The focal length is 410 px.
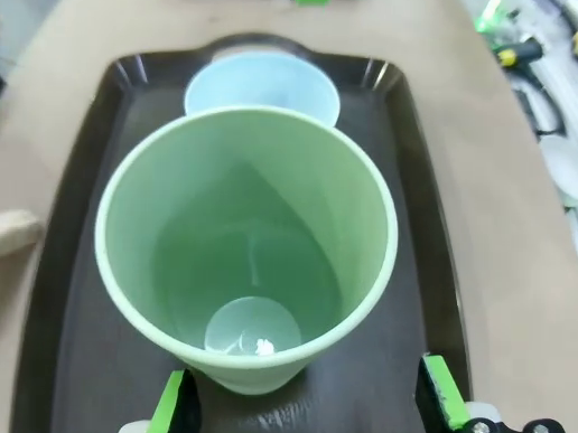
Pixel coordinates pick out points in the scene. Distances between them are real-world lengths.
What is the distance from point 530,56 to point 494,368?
69.3 centimetres

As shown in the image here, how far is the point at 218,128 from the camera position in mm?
131

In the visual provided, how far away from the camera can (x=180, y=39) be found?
41.7 centimetres

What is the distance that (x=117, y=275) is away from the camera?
0.105m

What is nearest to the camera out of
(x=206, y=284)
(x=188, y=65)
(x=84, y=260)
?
(x=206, y=284)

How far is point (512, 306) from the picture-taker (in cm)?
28.1

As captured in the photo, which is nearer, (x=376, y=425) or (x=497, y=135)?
(x=376, y=425)

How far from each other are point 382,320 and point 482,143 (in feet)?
0.718

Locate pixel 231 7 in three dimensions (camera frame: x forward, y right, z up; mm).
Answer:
(461, -70, 263)

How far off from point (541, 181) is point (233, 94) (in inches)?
11.95

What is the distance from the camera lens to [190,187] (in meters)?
0.146

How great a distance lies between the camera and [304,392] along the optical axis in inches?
9.27

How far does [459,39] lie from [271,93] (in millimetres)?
318

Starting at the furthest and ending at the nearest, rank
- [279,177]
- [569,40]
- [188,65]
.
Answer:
1. [569,40]
2. [188,65]
3. [279,177]

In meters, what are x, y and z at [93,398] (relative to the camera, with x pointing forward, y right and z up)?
(0.220, -0.125, -0.115)

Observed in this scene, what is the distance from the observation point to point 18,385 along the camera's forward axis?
19.7 centimetres

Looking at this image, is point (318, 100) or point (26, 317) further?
point (318, 100)

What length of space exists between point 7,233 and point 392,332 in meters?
0.290

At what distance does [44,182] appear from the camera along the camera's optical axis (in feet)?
1.004

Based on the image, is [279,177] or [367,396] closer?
[279,177]

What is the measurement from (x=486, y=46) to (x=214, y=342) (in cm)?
49.4

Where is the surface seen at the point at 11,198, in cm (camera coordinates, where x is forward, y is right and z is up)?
(29.6, -24.0, 1.9)

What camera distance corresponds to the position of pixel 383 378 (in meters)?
0.243
